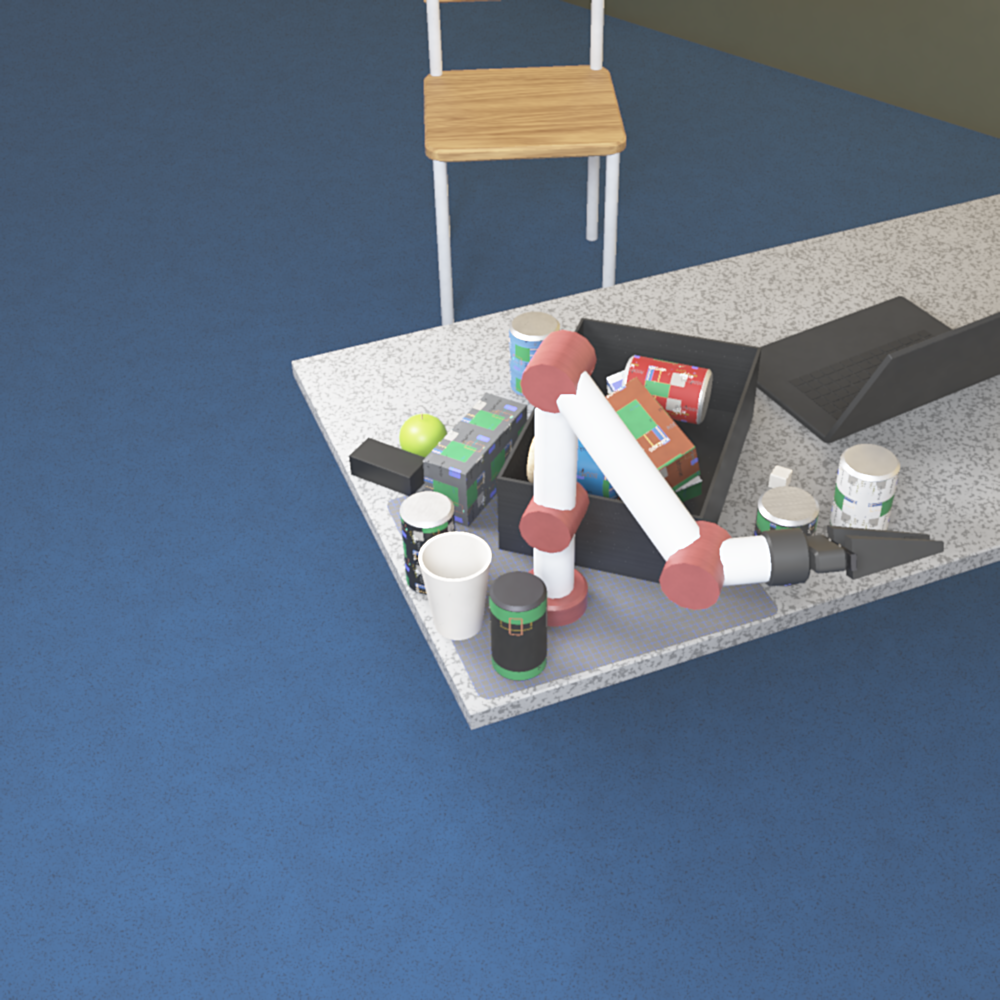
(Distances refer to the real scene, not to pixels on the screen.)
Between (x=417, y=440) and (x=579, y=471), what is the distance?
0.28 metres

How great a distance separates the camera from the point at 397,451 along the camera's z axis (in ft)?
6.35

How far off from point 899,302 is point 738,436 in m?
0.52

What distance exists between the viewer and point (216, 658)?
2544 mm

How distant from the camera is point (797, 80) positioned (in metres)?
4.36

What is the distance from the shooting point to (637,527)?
1731 millimetres

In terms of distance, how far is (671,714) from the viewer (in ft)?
7.95

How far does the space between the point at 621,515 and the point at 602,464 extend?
0.825 feet

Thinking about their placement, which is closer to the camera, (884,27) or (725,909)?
(725,909)

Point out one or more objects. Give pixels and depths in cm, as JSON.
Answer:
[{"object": "laptop", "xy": [855, 350], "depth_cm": 214.0}]

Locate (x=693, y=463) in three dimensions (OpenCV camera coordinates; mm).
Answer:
(243, -46, 1773)

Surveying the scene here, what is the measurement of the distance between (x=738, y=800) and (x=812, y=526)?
0.73m

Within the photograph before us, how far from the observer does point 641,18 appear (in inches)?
184.70

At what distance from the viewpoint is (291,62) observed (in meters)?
4.54

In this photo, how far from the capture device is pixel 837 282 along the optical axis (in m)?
2.31

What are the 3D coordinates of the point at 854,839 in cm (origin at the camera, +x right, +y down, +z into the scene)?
(55.8, 53.4, 221.9)

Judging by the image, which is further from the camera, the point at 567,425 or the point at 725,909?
the point at 725,909

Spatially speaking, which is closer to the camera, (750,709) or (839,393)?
(839,393)
